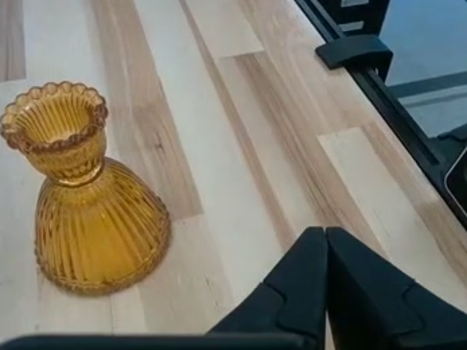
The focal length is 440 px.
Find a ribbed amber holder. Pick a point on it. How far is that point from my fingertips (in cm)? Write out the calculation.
Where the fingertips would meet: pixel (327, 250), depth ≈ 11.0 cm
Ribbed amber holder: pixel (102, 221), depth ≈ 21.3 cm
Ahead = object depth - fingertip depth = 21.3 - 11.0 = 10.3 cm
Right of the fingertips ≈ -10.0 cm
Down from the fingertips ≈ 0.4 cm
Distance = sqrt(ahead^2 + right^2 + down^2) = sqrt(10.3^2 + (-10.0)^2 + 0.4^2) = 14.4 cm
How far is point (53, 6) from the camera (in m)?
0.390
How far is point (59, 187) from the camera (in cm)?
20.0
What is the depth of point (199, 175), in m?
0.283
